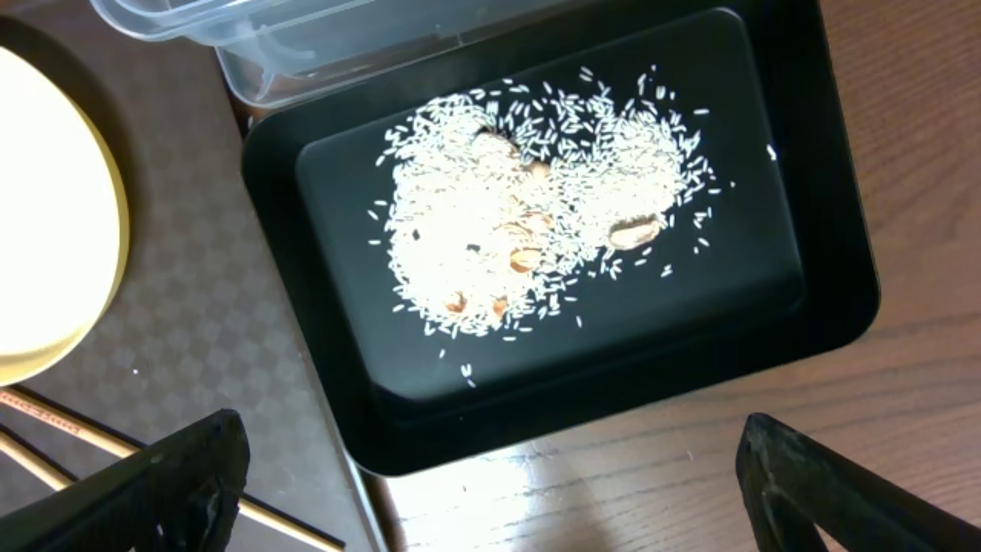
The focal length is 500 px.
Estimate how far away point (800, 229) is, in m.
0.27
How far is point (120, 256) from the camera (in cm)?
26.7
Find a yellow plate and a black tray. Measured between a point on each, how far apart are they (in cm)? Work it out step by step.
Yellow plate: at (63, 197), depth ≈ 27.0 cm
Black tray: at (764, 301), depth ≈ 27.5 cm
Difference in the image plane ≈ 39.0 cm
Depth difference = 27.5 - 27.0 = 0.5 cm
Straight-line distance = √(difference in the image plane² + depth difference²) = √(39.0² + 0.5²) = 39.0 cm
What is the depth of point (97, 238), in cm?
27.3
